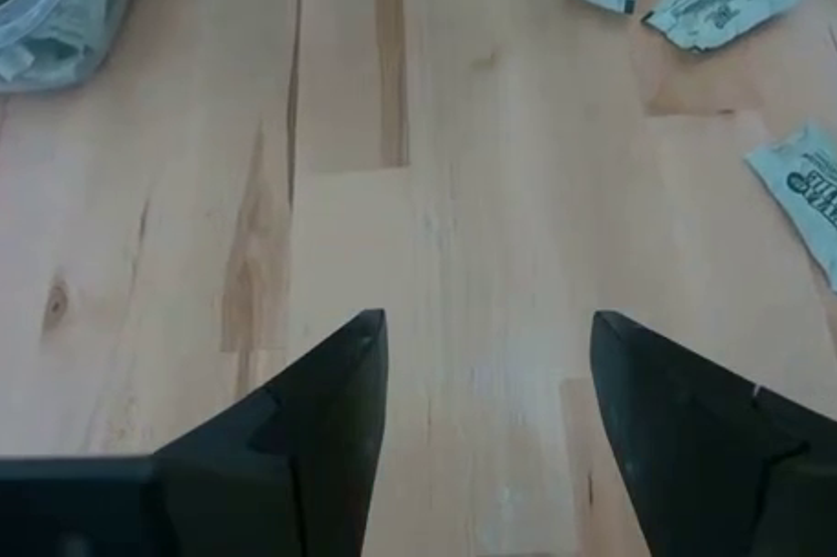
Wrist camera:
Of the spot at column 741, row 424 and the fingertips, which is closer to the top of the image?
The fingertips are nearer the top of the image than the spot at column 741, row 424.
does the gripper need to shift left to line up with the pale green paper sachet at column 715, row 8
No.
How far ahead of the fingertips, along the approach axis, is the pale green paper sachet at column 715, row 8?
5.9 in in the pointing direction.
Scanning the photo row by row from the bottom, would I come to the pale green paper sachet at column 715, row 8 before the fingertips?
No.
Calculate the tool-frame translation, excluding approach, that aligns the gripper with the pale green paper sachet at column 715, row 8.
Move the gripper 3.9 in to the right and 2.3 in up.
